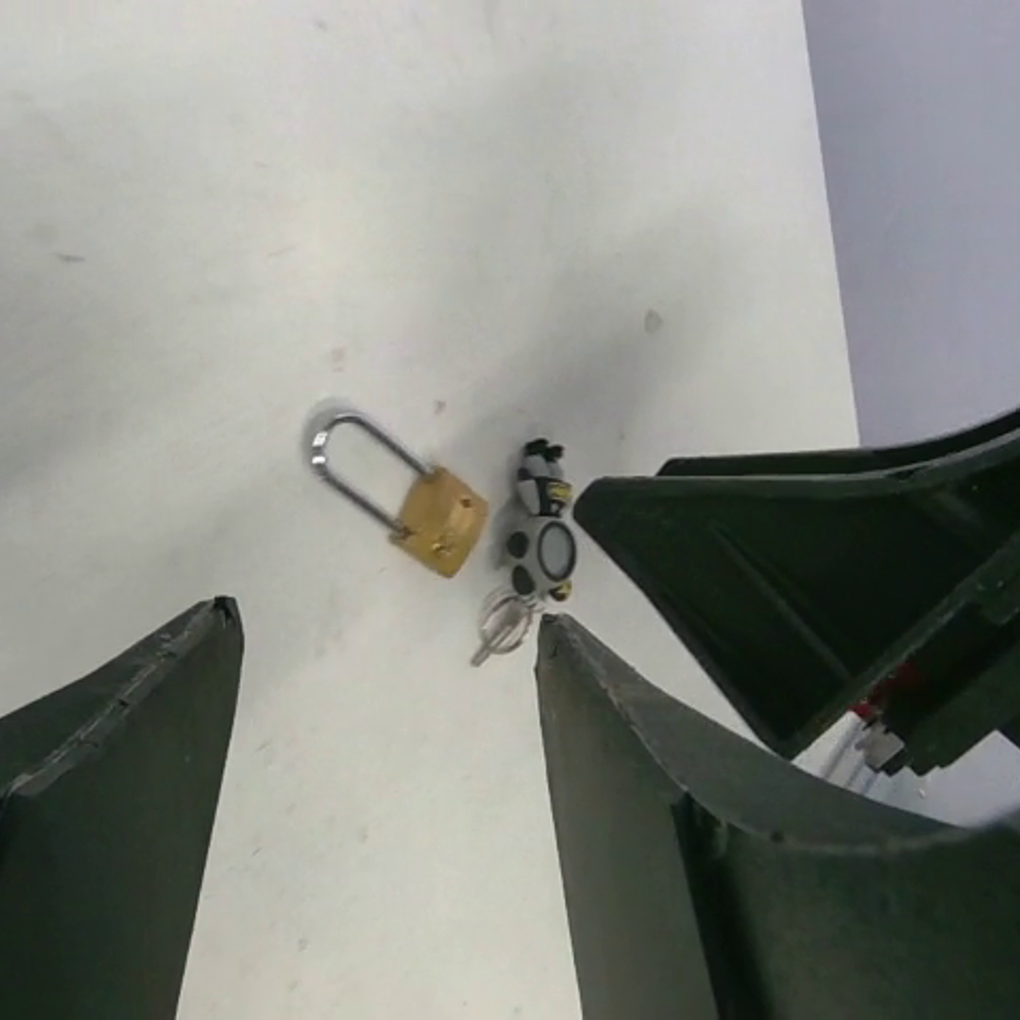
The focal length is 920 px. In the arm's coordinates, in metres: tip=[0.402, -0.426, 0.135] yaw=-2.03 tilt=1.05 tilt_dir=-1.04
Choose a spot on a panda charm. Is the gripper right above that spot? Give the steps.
Panda charm: pixel (536, 547)
Going straight down, the gripper lands at: (93, 563)
Offset right in the picture ≈ 0.153 m
Offset up in the picture ≈ -0.006 m
Picture right, in the arm's axes = (cos(yaw), sin(yaw)) = (cos(-2.03), sin(-2.03)) = (-0.443, -0.896)
Picture up, in the arm's axes = (-sin(yaw), cos(yaw)) = (0.896, -0.443)
Move = offset right × picture right + offset up × picture up = 0.153 × (-0.443, -0.896) + (-0.006) × (0.896, -0.443) = (-0.073, -0.134) m
New position = tip + move = (0.402, -0.426) + (-0.073, -0.134) = (0.329, -0.560) m
Distance to move = √((-0.073)² + (-0.134)²) = 0.153 m
Lined up (within 0.02 m)? 0.153 ≥ 0.02, so no
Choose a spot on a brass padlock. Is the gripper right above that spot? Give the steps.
Brass padlock: pixel (436, 525)
Going straight down, the gripper lands at: (93, 563)
Offset right in the picture ≈ 0.108 m
Offset up in the picture ≈ 0.004 m
Picture right, in the arm's axes = (cos(yaw), sin(yaw)) = (cos(-2.03), sin(-2.03)) = (-0.443, -0.896)
Picture up, in the arm's axes = (-sin(yaw), cos(yaw)) = (0.896, -0.443)
Move = offset right × picture right + offset up × picture up = 0.108 × (-0.443, -0.896) + 0.004 × (0.896, -0.443) = (-0.044, -0.099) m
New position = tip + move = (0.402, -0.426) + (-0.044, -0.099) = (0.358, -0.525) m
Distance to move = √((-0.044)² + (-0.099)²) = 0.108 m
Lined up (within 0.02 m)? 0.108 ≥ 0.02, so no
